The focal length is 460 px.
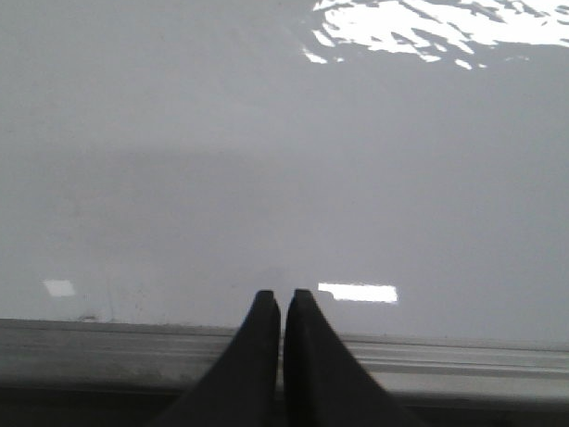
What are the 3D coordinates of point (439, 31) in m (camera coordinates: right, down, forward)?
(0.056, -0.065, 0.163)

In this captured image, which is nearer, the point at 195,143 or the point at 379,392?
the point at 379,392

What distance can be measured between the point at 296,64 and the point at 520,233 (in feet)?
0.320

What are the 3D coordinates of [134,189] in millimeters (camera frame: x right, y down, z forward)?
(-52, -8, 160)

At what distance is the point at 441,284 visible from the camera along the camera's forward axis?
0.514ft

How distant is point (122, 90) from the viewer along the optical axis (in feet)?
0.534

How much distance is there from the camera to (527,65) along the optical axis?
0.161m

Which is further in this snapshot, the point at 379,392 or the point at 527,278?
the point at 527,278

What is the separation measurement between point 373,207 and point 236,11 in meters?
0.086

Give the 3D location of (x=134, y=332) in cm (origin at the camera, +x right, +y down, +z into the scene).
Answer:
(-5.0, 4.0, 15.4)

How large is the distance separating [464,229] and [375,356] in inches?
2.06

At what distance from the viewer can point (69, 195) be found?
160mm

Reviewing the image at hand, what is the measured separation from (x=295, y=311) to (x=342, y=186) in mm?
69

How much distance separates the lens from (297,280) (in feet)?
0.517

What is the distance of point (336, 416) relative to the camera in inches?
2.61

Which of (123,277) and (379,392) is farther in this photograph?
(123,277)

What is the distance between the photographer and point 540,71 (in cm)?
16.0

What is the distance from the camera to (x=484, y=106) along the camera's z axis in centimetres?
16.0

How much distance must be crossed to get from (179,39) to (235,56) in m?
0.021

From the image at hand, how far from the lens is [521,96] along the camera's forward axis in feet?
0.526

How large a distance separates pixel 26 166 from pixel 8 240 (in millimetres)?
26
